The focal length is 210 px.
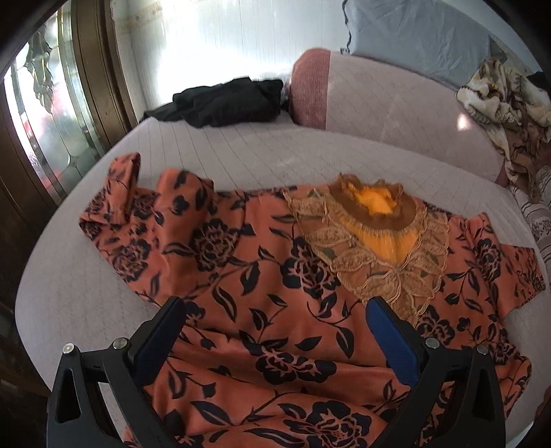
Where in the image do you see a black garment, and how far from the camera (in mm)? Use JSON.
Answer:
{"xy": [224, 100], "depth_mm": 398}

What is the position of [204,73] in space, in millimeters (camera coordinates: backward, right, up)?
(-622, -277, 637)

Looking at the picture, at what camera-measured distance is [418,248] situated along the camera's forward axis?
19.7cm

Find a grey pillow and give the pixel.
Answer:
(413, 38)

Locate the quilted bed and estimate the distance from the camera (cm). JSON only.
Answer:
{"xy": [241, 165], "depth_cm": 31.0}

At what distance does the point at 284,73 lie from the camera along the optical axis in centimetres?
46.9

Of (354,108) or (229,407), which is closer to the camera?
(229,407)

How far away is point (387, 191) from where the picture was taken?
25.8 centimetres

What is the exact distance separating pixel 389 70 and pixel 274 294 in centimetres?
57.3

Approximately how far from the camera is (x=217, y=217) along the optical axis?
236mm

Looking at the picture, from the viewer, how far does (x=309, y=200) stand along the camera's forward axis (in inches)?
9.81

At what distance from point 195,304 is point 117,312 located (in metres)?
0.096

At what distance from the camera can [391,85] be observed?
35.9 cm

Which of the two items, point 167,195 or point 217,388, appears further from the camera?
point 167,195

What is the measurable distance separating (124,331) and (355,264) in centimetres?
24.0

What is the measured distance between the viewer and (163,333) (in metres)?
0.076

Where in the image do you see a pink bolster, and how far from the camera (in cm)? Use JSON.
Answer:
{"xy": [379, 100], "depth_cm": 38.2}

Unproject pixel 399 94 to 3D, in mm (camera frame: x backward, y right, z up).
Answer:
(-361, 301, 339)

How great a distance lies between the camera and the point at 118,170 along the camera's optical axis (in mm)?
250

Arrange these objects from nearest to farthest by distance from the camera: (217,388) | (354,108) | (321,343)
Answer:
(217,388) < (321,343) < (354,108)

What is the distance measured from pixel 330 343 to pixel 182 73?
985 millimetres

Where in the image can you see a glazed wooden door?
(45, 103)
